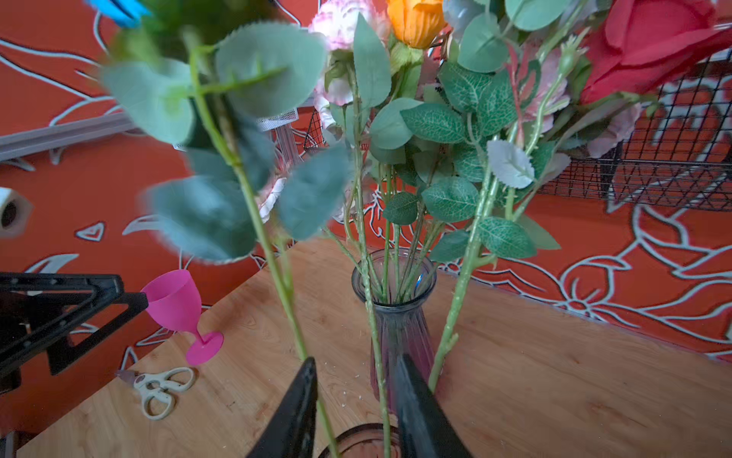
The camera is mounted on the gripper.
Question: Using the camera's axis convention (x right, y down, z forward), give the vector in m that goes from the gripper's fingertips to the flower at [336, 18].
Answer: (-0.013, -0.185, 0.086)

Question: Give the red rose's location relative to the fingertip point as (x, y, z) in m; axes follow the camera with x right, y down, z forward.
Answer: (0.146, -0.134, 0.030)

